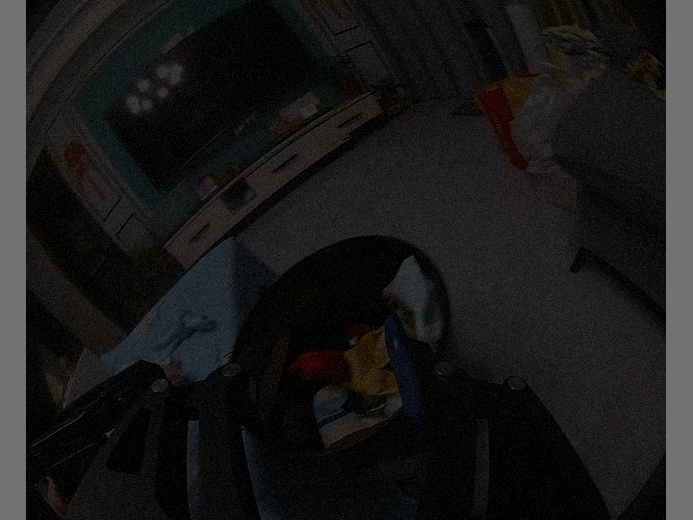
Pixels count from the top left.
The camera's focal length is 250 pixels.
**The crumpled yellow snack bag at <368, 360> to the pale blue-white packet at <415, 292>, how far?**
Around 136mm, point to point.

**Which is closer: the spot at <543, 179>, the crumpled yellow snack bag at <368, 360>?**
The crumpled yellow snack bag at <368, 360>, by the look of it.

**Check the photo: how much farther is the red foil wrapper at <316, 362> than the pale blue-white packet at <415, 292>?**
67mm farther.

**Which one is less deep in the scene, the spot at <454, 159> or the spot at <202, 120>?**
The spot at <454, 159> is in front.

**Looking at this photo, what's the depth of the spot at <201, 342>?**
Looks like 304mm.

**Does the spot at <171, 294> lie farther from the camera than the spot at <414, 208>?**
no

